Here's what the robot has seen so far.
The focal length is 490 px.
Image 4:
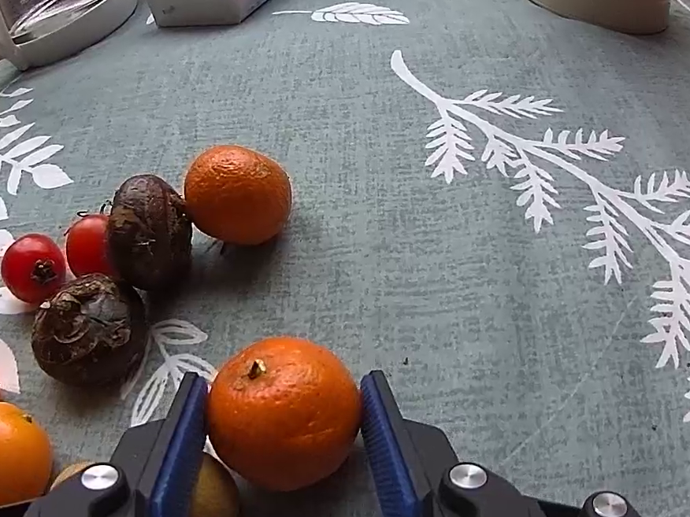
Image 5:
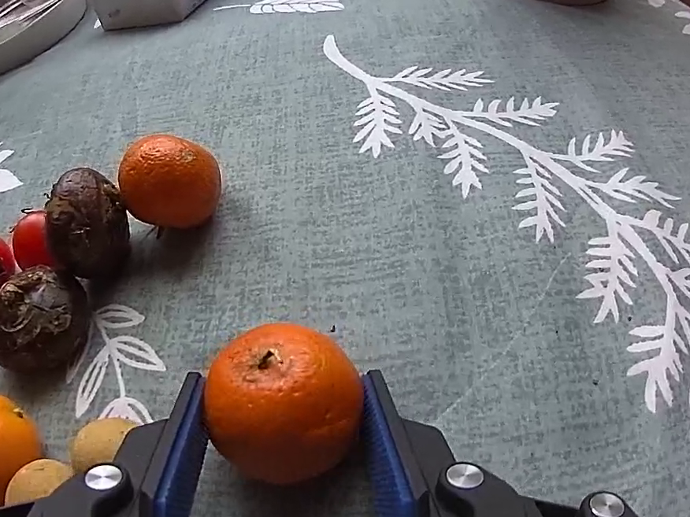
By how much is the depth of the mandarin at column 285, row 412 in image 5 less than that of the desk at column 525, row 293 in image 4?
1.6 in.
